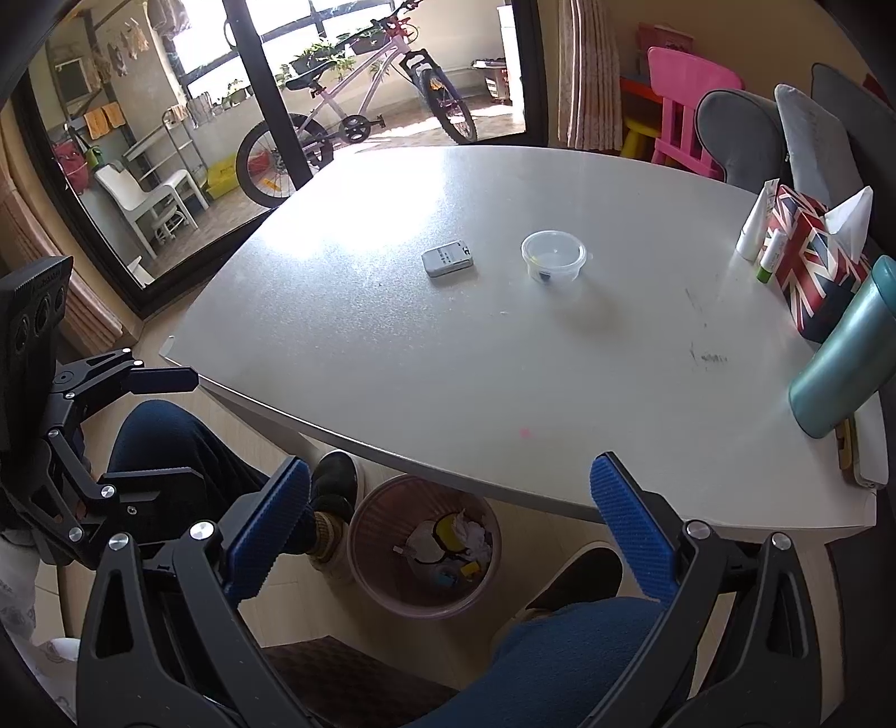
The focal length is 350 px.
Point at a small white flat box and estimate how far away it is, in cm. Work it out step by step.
Pixel: (448, 259)
Edge pixels: (424, 266), (469, 251)
Apparent size = √((469 − 424)² + (266 − 251)²) = 47 px
Actual size ≈ 4.8 cm
Depth = focal length × actual size ÷ apparent size = 350 × 4.8 ÷ 47 = 35.7 cm
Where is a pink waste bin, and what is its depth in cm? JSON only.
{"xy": [416, 603], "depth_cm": 41.6}
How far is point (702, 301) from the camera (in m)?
0.262
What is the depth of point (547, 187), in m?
0.405
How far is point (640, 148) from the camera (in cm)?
107.3
